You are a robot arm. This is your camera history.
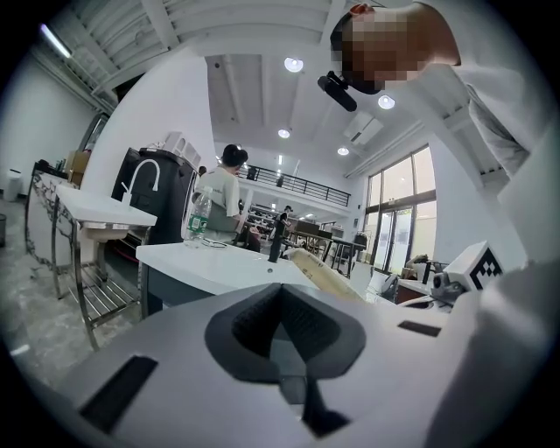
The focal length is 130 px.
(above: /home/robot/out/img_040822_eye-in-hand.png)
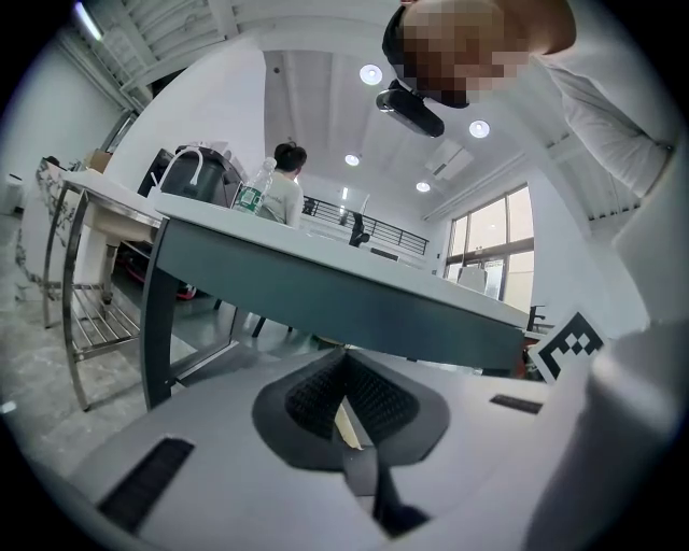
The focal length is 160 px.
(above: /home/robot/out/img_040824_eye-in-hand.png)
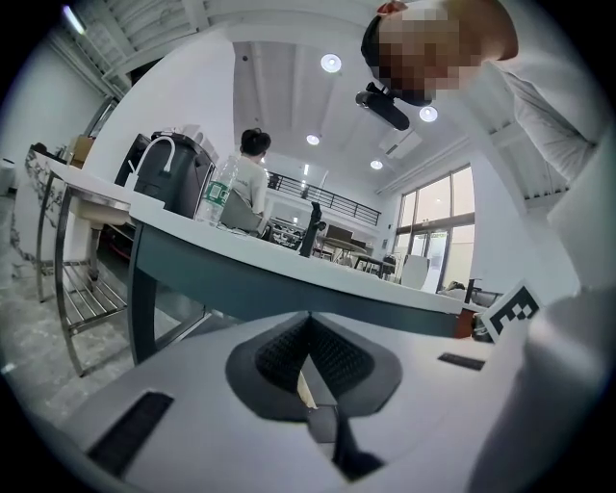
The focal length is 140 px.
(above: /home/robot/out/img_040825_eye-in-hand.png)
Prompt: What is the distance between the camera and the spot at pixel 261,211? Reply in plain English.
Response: In camera coordinates, the spot at pixel 261,211 has a depth of 3.0 ft.

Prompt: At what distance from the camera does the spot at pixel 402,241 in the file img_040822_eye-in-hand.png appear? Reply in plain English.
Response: The camera sees the spot at pixel 402,241 in the file img_040822_eye-in-hand.png at a depth of 11.3 ft.

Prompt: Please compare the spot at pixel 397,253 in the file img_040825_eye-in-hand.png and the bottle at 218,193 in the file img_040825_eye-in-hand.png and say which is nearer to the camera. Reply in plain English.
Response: Between the spot at pixel 397,253 in the file img_040825_eye-in-hand.png and the bottle at 218,193 in the file img_040825_eye-in-hand.png, the one that comes first in depth is the bottle at 218,193 in the file img_040825_eye-in-hand.png.

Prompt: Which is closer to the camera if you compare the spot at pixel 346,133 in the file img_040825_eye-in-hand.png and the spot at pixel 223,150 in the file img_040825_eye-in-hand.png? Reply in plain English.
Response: Between the spot at pixel 346,133 in the file img_040825_eye-in-hand.png and the spot at pixel 223,150 in the file img_040825_eye-in-hand.png, the one more in the foreground is the spot at pixel 223,150 in the file img_040825_eye-in-hand.png.

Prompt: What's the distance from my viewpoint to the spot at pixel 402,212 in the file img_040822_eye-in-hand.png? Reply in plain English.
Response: The spot at pixel 402,212 in the file img_040822_eye-in-hand.png has a depth from the camera of 12.0 ft.

